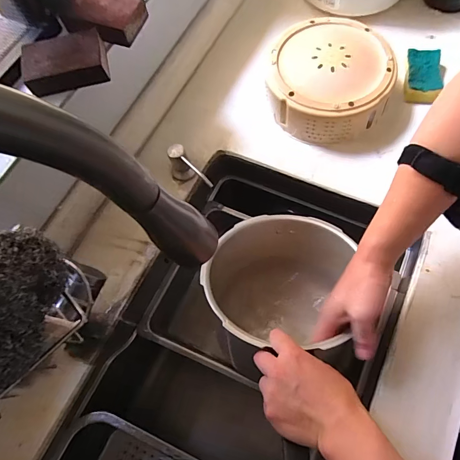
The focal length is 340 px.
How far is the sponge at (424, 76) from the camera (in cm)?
59.7
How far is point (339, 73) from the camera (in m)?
0.535
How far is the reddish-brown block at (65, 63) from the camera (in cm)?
43.2
